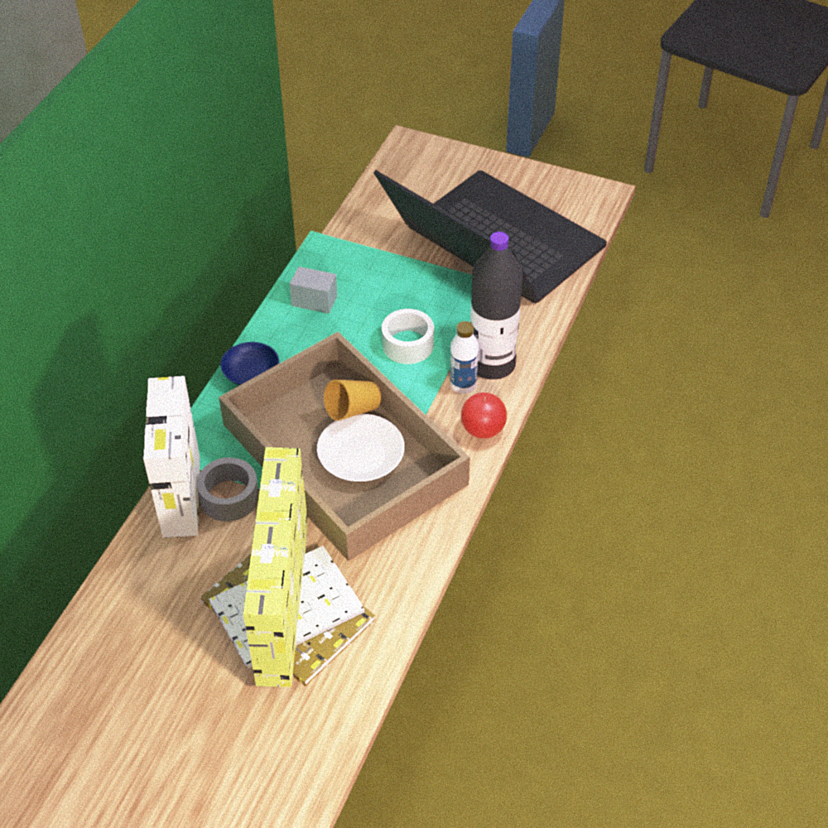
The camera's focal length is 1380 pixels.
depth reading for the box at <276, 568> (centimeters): 201
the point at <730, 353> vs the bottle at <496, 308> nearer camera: bottle at <496, 308>
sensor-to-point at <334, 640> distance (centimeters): 218
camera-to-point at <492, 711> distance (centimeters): 301
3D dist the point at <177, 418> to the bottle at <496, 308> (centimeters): 59
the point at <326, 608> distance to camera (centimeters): 221
